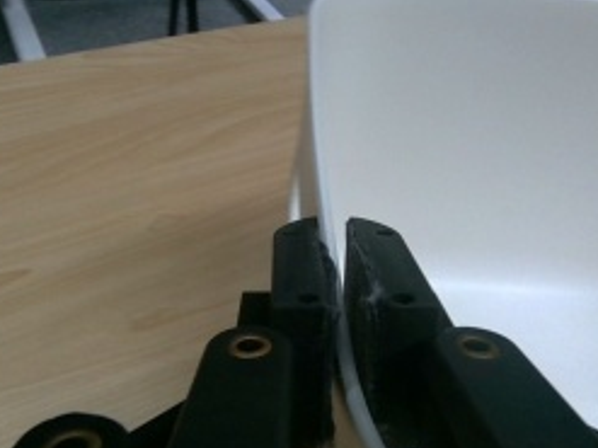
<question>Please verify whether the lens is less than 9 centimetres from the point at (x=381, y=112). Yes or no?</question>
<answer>No</answer>
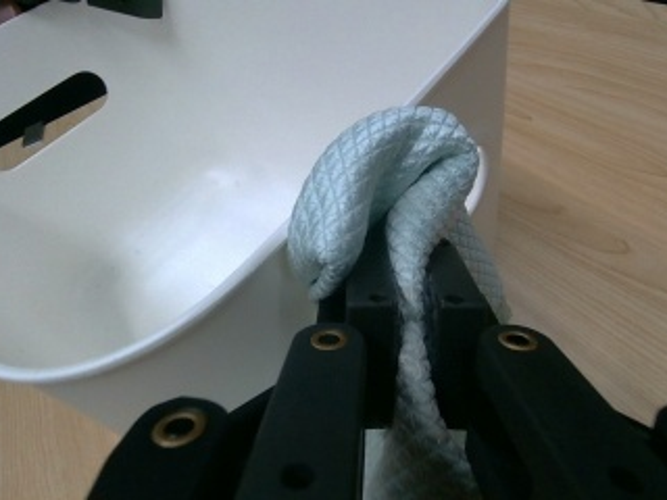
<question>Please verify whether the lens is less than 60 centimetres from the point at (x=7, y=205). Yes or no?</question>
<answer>Yes</answer>
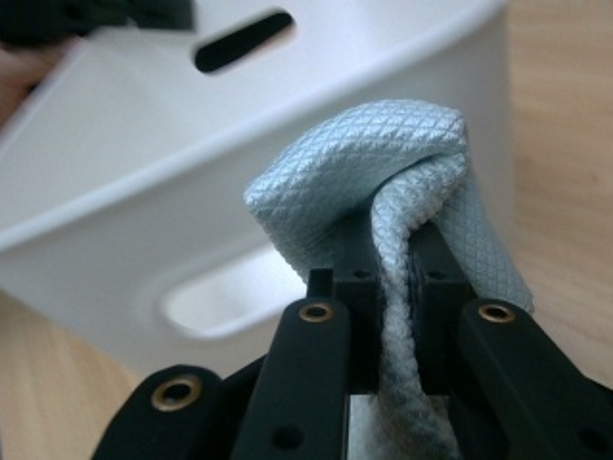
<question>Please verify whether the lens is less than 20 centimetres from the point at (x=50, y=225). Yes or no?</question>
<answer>Yes</answer>
